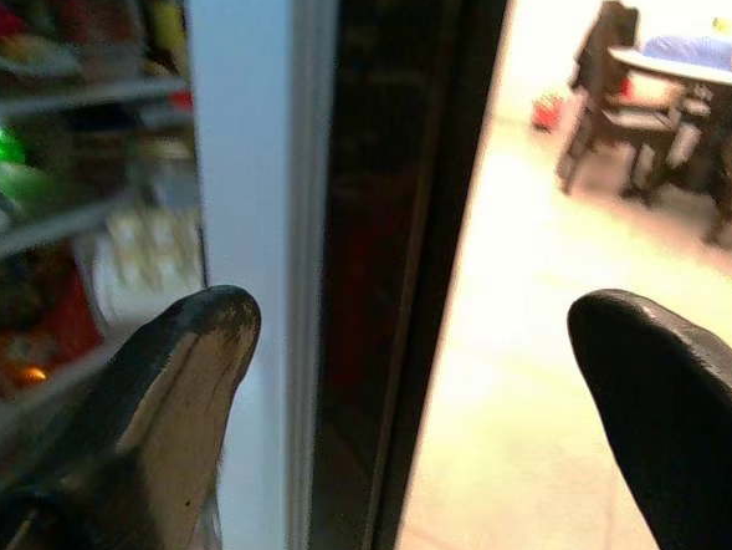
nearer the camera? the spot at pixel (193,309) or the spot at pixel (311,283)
spot at pixel (193,309)
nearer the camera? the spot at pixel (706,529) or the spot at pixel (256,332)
spot at pixel (706,529)
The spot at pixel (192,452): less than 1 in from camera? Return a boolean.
False
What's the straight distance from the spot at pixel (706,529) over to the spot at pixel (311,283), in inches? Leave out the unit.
5.0
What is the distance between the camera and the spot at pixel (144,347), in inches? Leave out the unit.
2.8
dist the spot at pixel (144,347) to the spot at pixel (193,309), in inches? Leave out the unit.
0.5
